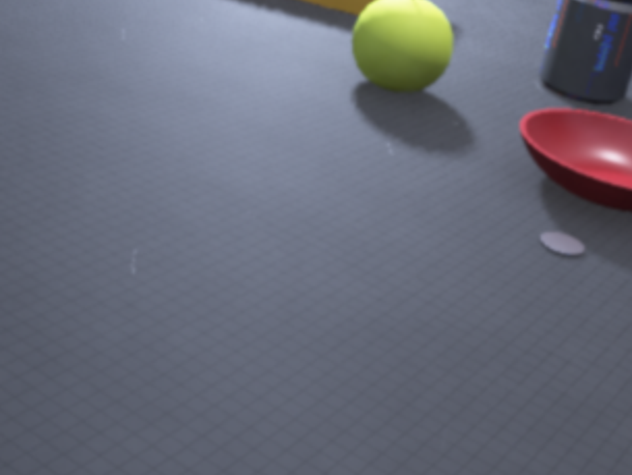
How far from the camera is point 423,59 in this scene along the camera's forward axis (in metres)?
0.737

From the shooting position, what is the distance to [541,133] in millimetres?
703

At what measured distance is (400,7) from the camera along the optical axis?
74.0 cm

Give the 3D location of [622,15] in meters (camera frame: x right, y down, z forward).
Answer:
(0.226, -0.163, 0.796)

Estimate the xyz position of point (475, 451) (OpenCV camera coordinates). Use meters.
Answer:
(0.061, 0.081, 0.423)

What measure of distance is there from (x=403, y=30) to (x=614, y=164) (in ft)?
0.544

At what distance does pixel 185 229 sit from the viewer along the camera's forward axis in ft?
1.758

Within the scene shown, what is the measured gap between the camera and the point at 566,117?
717 millimetres

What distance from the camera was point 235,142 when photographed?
25.26 inches

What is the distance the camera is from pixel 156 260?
504 mm

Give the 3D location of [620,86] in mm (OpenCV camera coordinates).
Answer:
(233, -115, 829)

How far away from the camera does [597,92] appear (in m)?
0.824

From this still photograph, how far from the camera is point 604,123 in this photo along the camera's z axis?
0.723 metres
